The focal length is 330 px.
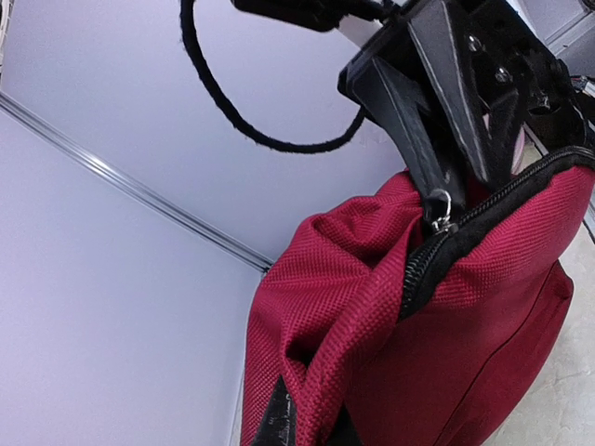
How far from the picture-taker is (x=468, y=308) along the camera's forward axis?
8.7cm

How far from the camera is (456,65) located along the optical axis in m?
0.099

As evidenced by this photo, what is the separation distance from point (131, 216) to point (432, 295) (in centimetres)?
81.1

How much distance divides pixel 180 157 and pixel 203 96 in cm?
17.2

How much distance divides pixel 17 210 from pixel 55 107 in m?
0.278

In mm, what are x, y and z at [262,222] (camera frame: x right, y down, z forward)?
(-92, -3, 839)

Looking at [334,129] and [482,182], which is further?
[334,129]

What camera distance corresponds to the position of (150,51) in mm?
537

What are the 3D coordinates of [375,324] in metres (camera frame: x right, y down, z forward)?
(0.018, 0.023, 0.072)

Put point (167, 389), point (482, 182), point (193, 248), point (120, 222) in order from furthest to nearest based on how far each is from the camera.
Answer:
point (193, 248) > point (120, 222) > point (167, 389) > point (482, 182)

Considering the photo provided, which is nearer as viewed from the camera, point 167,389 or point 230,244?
point 167,389

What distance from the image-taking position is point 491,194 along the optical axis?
0.094 m

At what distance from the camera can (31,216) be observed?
56.6cm

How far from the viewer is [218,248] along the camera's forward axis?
0.882 m

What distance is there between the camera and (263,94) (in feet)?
1.945

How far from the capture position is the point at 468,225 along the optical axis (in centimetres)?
8.8

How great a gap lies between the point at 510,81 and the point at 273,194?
67.0cm
